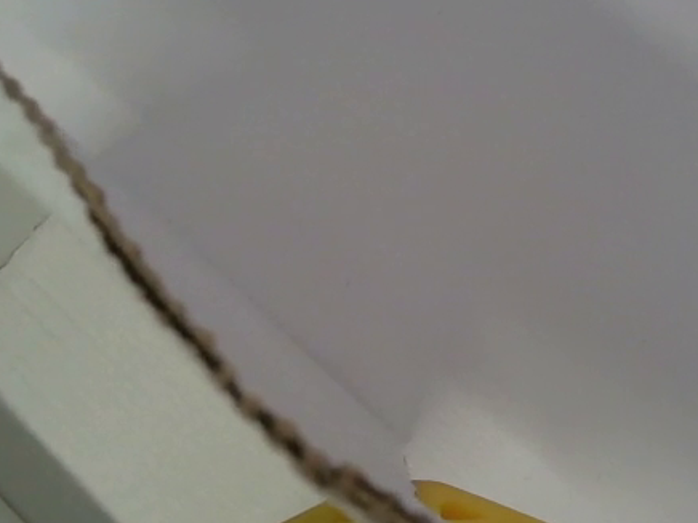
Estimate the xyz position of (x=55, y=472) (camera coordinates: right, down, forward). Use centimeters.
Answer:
(-9.4, 6.8, 20.5)

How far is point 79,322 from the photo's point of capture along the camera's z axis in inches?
8.41

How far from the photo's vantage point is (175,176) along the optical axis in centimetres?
22.3

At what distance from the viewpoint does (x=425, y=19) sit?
0.750 feet

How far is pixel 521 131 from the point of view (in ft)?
0.717

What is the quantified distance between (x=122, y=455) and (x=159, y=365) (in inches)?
1.19

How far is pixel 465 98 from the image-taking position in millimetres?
222

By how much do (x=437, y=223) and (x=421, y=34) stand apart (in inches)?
2.79

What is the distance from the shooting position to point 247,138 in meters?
0.224

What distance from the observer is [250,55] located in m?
0.230

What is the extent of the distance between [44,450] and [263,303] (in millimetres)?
84

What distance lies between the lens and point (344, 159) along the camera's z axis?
22.0cm

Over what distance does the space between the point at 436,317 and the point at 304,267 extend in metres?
0.047

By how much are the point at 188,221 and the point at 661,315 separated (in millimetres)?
165

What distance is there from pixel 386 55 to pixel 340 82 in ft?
0.065

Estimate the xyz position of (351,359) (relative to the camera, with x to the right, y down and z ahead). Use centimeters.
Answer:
(0.1, 3.2, 20.7)

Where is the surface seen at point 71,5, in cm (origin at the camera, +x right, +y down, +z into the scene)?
(-10.1, -9.3, 23.7)

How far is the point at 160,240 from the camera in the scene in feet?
0.719
